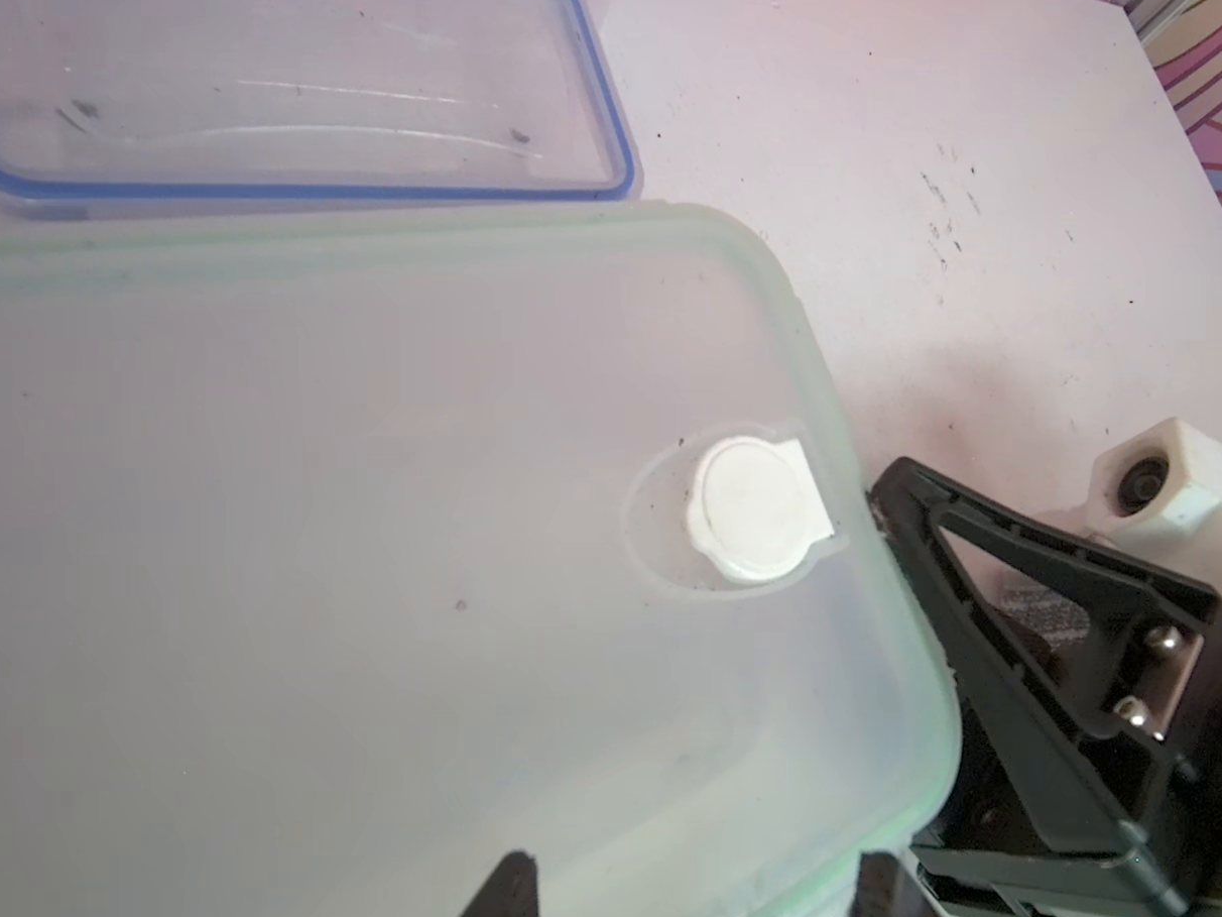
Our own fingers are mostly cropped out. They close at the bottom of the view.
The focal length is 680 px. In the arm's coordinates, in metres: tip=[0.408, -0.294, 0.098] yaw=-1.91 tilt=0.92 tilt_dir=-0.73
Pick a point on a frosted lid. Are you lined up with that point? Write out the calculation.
Frosted lid: pixel (168, 64)
Going straight down, the gripper lands at: (537, 849)
Gap right in the picture ≈ -0.118 m
Gap up in the picture ≈ 0.187 m
Picture right, in the arm's axes = (cos(yaw), sin(yaw)) = (cos(-1.91), sin(-1.91)) = (-0.333, -0.943)
Picture up, in the arm's axes = (-sin(yaw), cos(yaw)) = (0.943, -0.333)
Move = gap right * picture right + gap up * picture up = -0.118 * (-0.333, -0.943) + 0.187 * (0.943, -0.333) = (0.216, 0.049) m
Goal = tip + move = (0.408, -0.294) + (0.216, 0.049) = (0.624, -0.245) m
Distance to move = sqrt(0.216^2 + 0.049^2) = 0.221 m
Lined up (within 0.02 m)? 0.221 >= 0.02, so no
